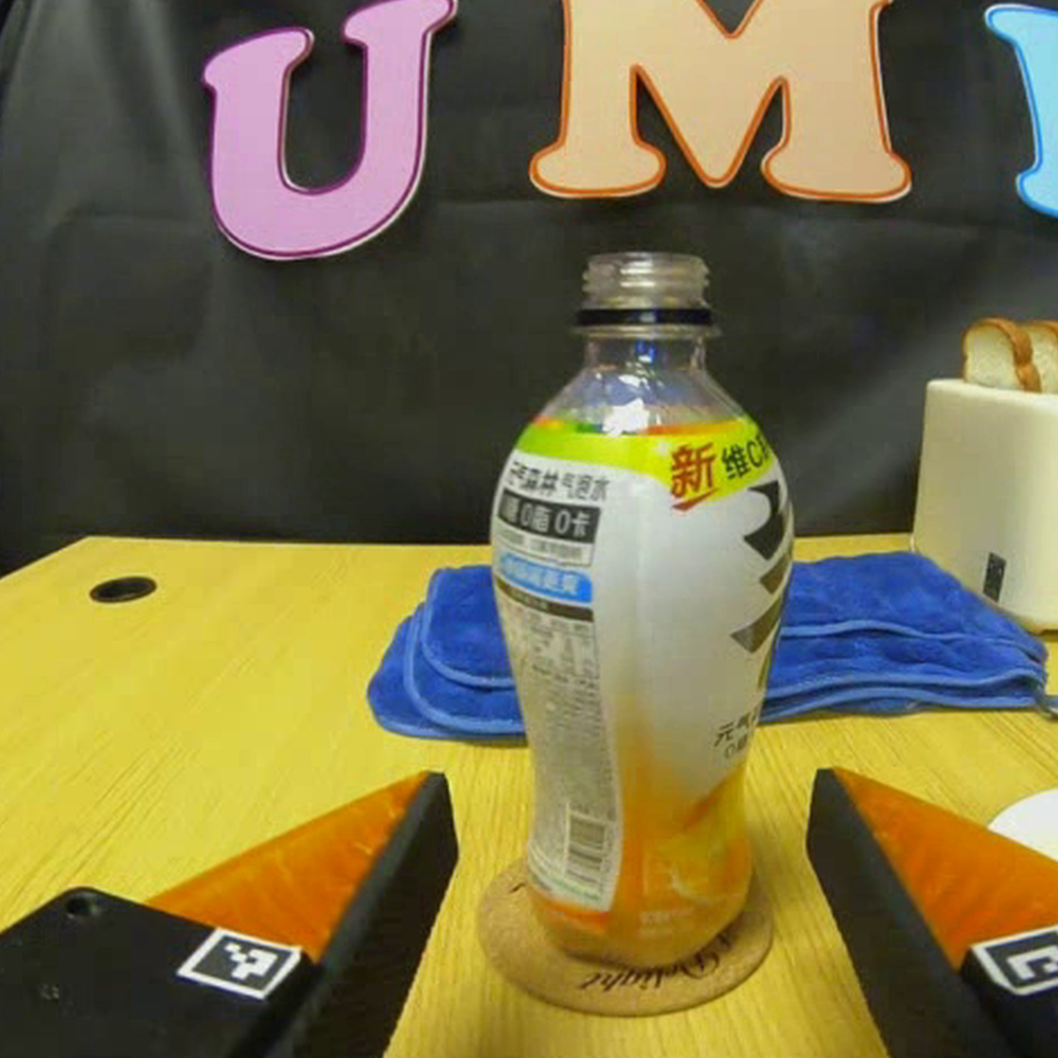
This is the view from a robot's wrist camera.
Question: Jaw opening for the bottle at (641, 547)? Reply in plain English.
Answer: Just about 5.2 cm.

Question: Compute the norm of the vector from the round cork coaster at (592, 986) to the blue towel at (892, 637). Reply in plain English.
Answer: Around 24.0 cm, point to point.

